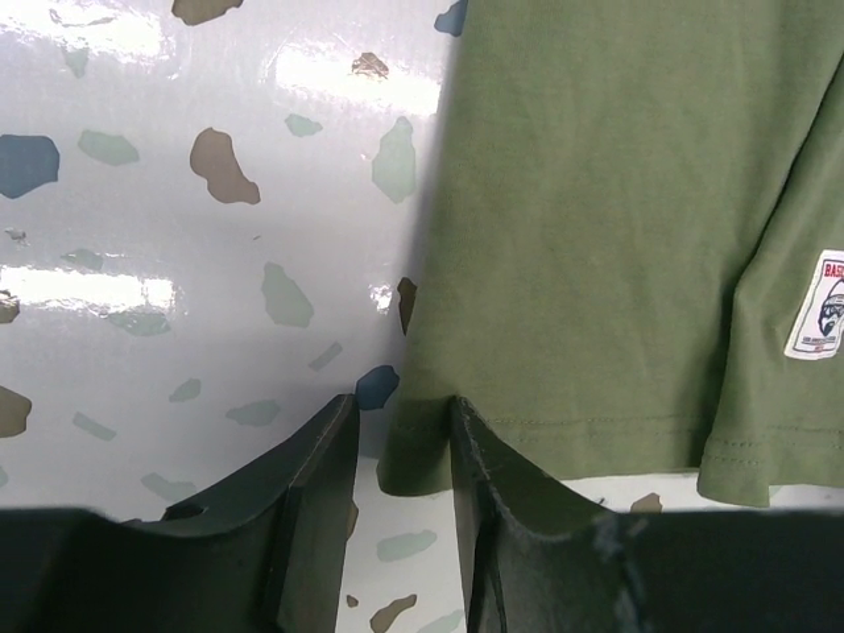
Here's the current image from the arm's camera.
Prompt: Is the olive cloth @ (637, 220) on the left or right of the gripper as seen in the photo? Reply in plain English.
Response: Right for the olive cloth @ (637, 220).

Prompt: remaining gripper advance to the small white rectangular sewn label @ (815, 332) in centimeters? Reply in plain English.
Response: About 4.1 centimetres, forward only.

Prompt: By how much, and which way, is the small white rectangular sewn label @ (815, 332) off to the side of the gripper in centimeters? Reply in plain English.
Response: I'd say 15.2 centimetres right.

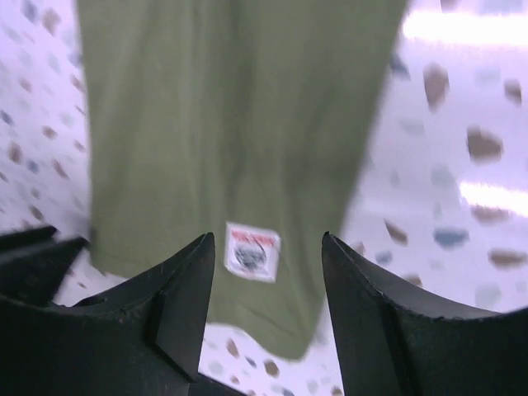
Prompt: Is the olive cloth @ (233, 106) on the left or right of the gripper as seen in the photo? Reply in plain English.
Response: Left for the olive cloth @ (233, 106).

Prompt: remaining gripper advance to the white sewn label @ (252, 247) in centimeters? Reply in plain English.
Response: About 5.5 centimetres, forward only.

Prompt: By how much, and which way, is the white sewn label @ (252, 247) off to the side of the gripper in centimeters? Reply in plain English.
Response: I'd say 1.3 centimetres left.

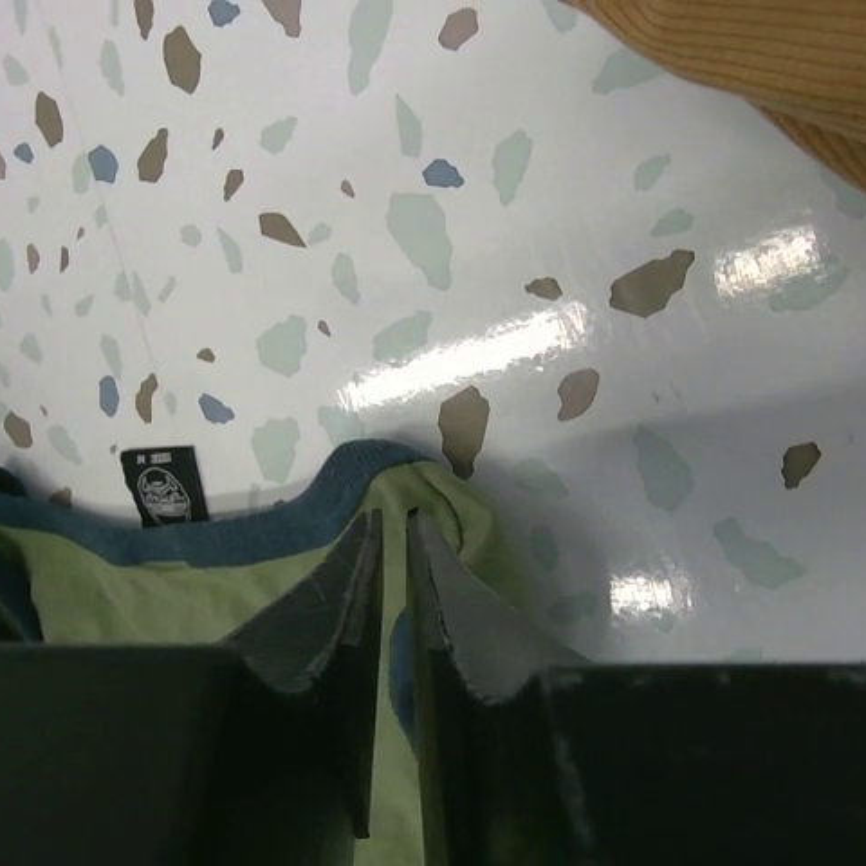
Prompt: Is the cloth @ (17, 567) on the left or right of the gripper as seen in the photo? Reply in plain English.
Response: Left for the cloth @ (17, 567).

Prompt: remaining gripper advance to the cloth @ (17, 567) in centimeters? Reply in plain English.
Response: About 7.1 centimetres, forward only.

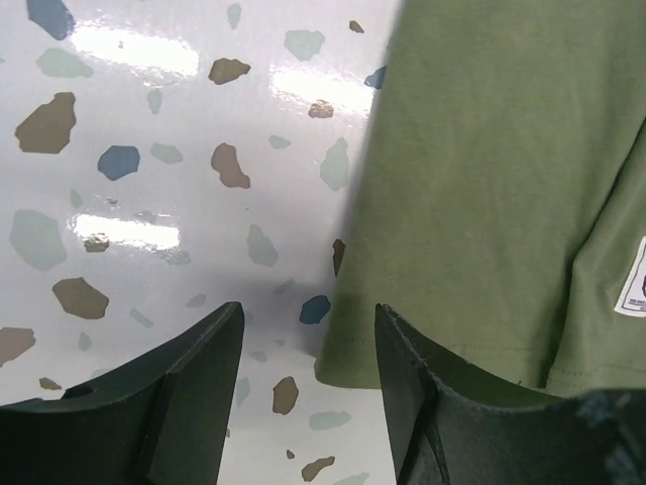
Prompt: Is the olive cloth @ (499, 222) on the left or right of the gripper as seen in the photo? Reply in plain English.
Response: Right for the olive cloth @ (499, 222).

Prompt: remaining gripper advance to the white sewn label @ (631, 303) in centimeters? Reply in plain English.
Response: About 2.8 centimetres, forward only.

